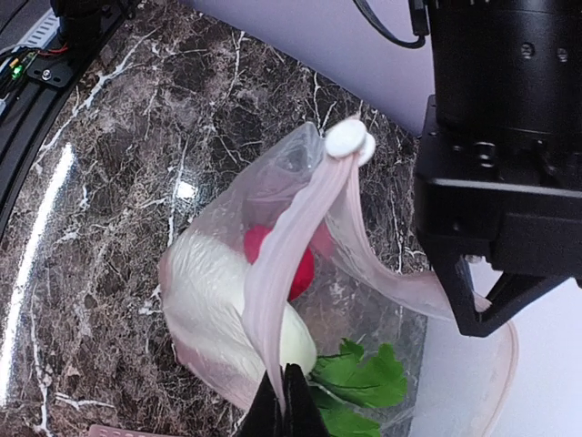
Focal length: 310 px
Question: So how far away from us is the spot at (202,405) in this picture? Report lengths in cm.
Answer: 32.9 centimeters

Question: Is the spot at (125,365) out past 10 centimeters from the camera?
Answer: yes

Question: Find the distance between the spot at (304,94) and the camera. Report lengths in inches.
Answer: 20.9 inches

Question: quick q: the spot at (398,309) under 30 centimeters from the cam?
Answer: no

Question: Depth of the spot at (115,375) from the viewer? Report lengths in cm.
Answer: 28.9 centimeters

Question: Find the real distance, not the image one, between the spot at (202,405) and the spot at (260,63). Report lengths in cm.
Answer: 53.2 centimeters

